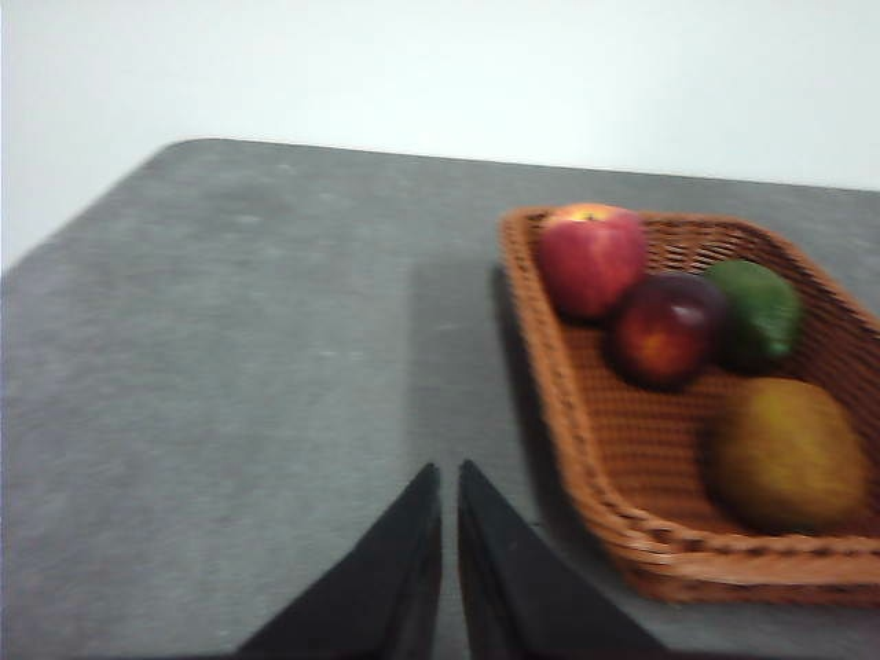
please estimate depth for the yellow-brown fruit seen at (x=792, y=454)
Use cm. Round it. Digits only.

26

How much is the width of the red apple seen at (x=593, y=257) in cm? Round it. Digits only.

6

